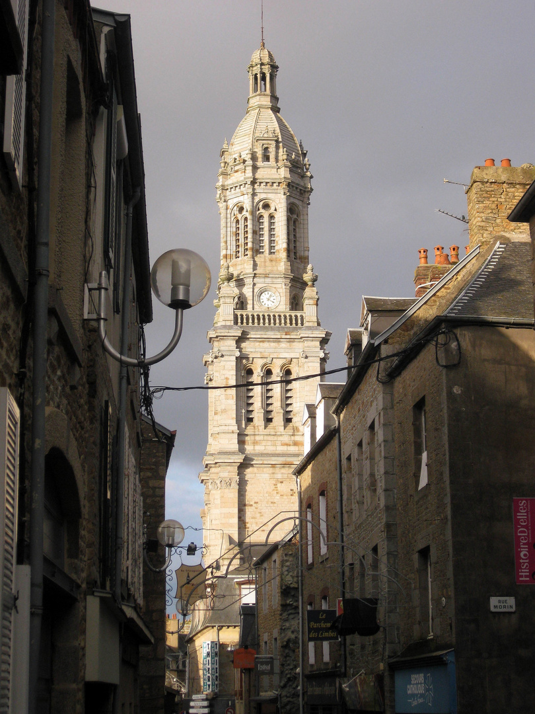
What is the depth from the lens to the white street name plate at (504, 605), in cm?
1479.7
